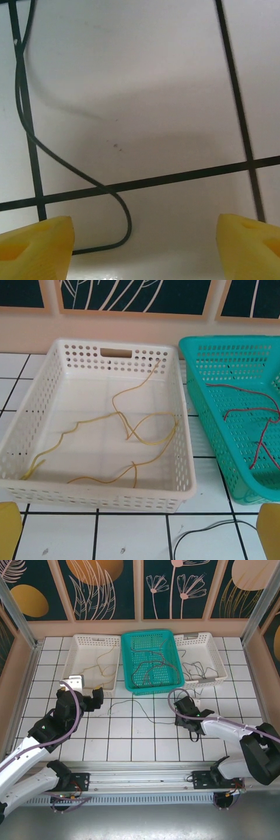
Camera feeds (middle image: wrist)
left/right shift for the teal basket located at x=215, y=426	Right: 10.9 cm
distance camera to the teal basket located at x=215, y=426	33.2 cm
